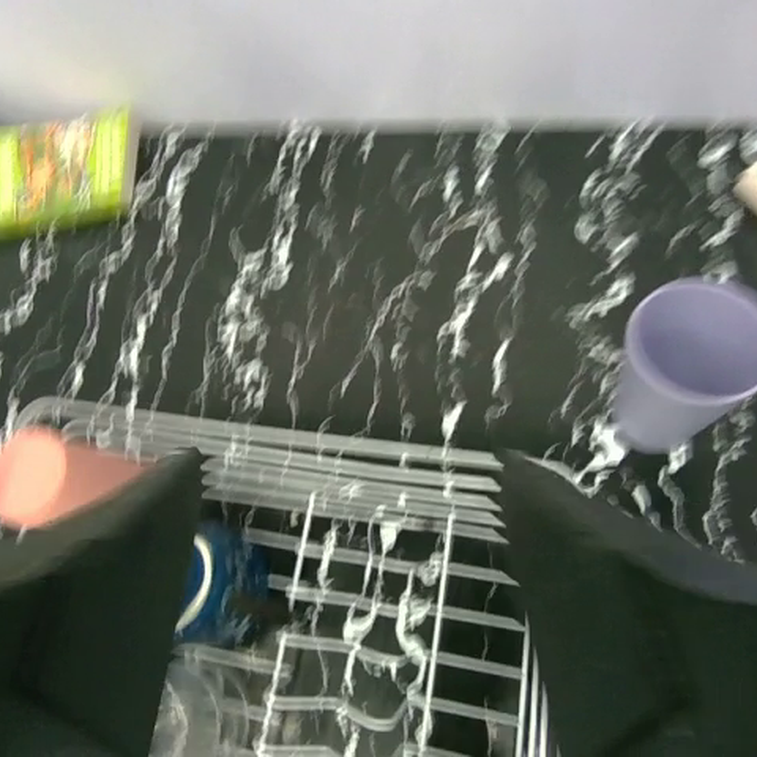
- An instruction says 'move ___ from the blue cup at [227, 574] to reach the pink cup at [41, 480]' in the camera's view. Which word would make it wrong, left or right?
- right
- Suppose a gust pushed the pink cup at [41, 480] leftward in the camera's view. Would that bring it nearer to the blue cup at [227, 574] side to side?
- no
